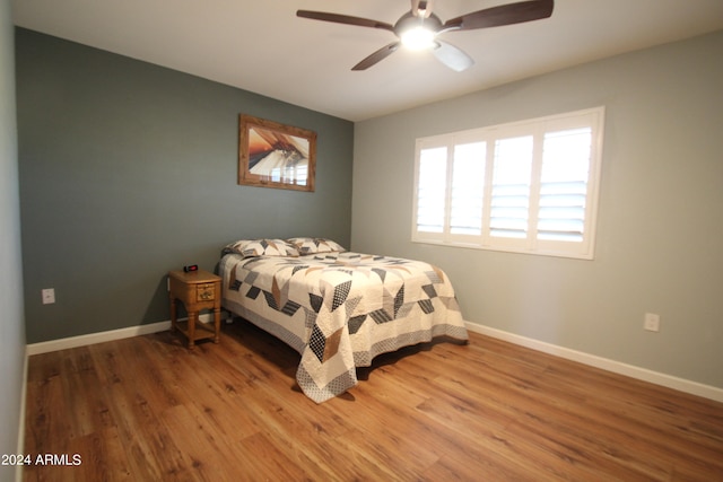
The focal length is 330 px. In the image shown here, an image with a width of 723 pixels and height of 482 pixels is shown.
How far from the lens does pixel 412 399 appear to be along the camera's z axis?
2.07 meters

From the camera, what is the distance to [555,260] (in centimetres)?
279

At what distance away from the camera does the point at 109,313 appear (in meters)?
2.79

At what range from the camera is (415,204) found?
149 inches

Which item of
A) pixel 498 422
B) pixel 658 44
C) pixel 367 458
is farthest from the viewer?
pixel 658 44

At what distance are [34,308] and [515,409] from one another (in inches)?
136

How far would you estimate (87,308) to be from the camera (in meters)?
2.69

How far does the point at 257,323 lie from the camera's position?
275 centimetres

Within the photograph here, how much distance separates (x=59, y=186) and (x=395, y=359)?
2.91 meters

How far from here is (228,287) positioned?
3141 mm

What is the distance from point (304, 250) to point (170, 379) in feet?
5.73

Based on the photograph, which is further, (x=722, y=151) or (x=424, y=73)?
(x=424, y=73)

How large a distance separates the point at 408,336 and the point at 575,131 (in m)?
2.10

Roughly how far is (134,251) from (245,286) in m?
1.01

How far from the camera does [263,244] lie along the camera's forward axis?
332cm

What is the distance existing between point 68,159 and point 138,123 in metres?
0.59

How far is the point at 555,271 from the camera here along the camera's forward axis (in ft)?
9.16

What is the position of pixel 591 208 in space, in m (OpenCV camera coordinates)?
(1.79, -0.25, 2.58)

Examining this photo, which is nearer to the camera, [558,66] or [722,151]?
[722,151]

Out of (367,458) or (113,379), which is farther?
(113,379)

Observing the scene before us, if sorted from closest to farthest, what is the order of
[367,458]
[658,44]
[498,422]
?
[367,458], [498,422], [658,44]

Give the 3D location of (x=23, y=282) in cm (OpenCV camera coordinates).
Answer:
(-241, 30, 237)

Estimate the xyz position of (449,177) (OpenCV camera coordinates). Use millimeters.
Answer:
(913, -660, 3459)
